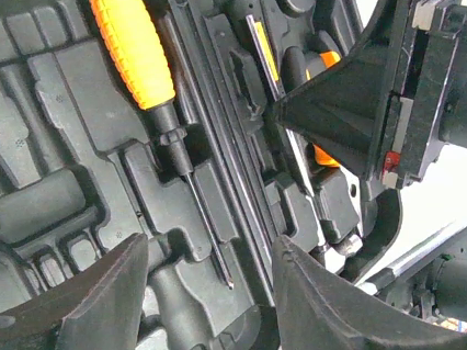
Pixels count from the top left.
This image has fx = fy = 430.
**Question:** Which way is the tool case near (26, 149) from the fingertips, left or right, and how far? Use millimetres. Number only. Count left as positive.
**Answer:** 82

**Question:** In which lateral direction, left or right, does the small screwdriver near (126, 26) sit relative to the gripper?
**Answer:** left

**Question:** how far in front of the tool tip is the small screwdriver near (126, 26), along the approach
Use millimetres. Number only.
**Answer:** 114

**Question:** How much more forward travel do the fingers need to be level with the tool case near (26, 149)? Use millimetres. Number only.
**Answer:** 55

